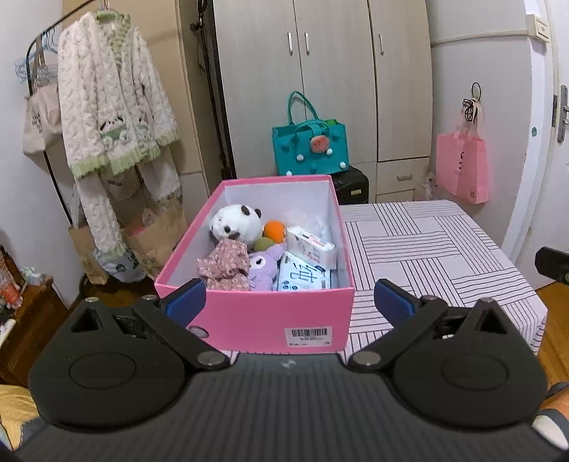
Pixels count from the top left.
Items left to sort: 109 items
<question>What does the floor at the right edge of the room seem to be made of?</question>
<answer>It seems to be made of wood or a wood-look material.</answer>
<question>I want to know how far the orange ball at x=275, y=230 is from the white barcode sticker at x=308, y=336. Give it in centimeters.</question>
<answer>23.5 cm</answer>
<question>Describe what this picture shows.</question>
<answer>A black two-fingered gripper faces a pink box of soft toys and small packages on a striped table, with cabinets, hanging clothes and bags around the room.</answer>
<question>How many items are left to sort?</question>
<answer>109 items</answer>
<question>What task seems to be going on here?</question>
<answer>The gripper seems to be set up to pick items out of a container or put them into it.</answer>
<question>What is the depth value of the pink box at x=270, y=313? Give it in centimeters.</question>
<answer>24.9 cm</answer>
